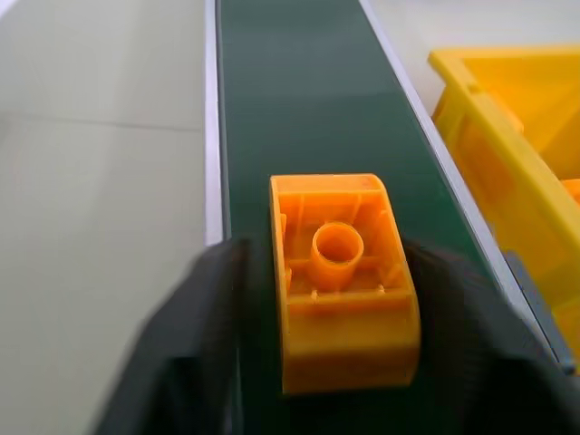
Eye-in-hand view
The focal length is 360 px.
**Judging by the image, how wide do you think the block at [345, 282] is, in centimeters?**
That'd be about 3.3 centimeters.

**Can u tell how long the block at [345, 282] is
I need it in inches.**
I'd put the block at [345, 282] at 2.3 inches.

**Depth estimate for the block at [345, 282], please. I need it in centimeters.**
Roughly 9.6 centimeters.

